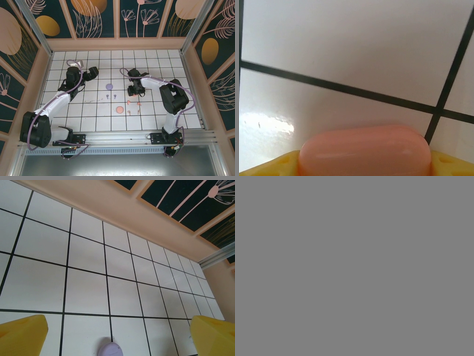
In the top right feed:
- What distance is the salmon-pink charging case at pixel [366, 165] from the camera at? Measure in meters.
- Estimated at 0.074 m.
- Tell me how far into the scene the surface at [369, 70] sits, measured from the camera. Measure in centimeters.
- Looks like 8.5 cm.
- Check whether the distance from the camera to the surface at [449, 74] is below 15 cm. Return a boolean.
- true
